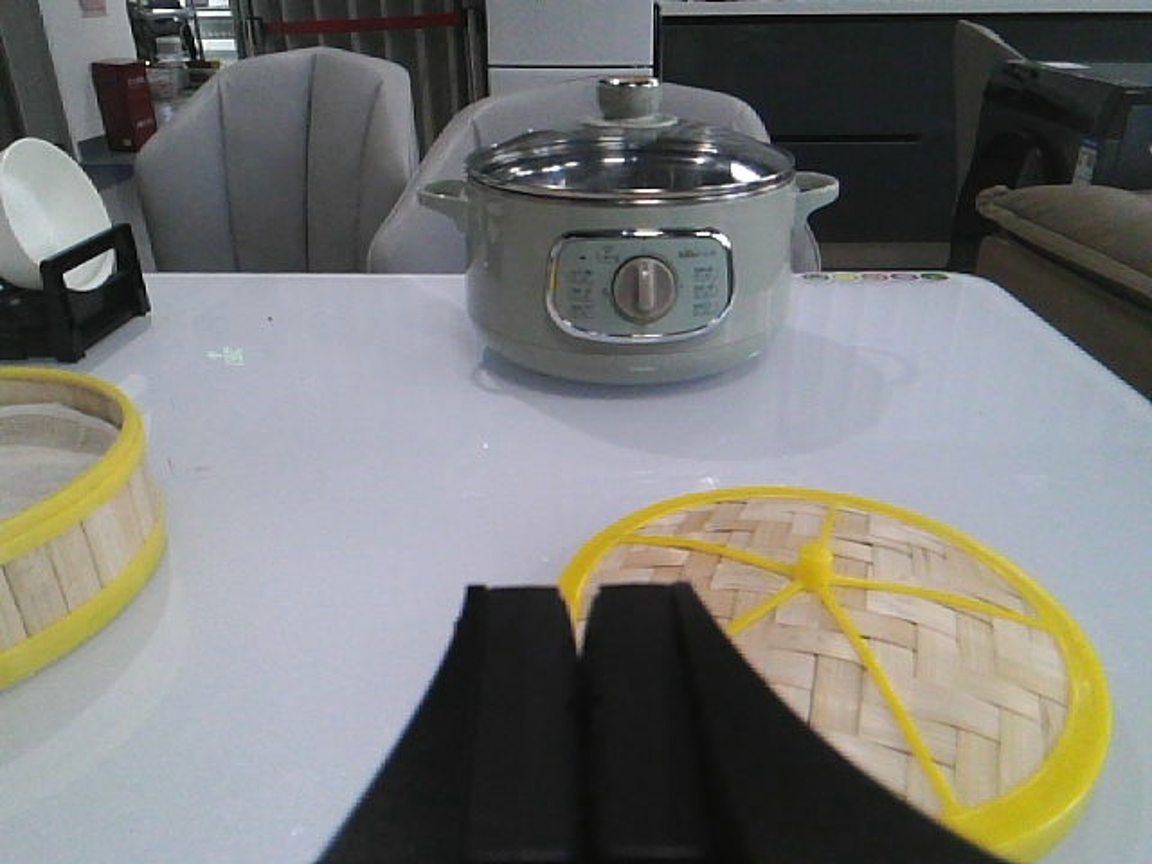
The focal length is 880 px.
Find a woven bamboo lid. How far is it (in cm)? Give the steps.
Location: (938, 666)
Edges: (635, 515), (1102, 757)
Size in pixels = √((1102 − 635)² + (757 − 515)²) = 526 px
Real size ≈ 21.1 cm
Depth = focal length × real size / size in pixels = 880 × 21.1 / 526 = 35.3 cm
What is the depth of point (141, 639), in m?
0.391
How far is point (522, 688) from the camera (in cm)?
8.9
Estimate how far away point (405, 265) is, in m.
0.937
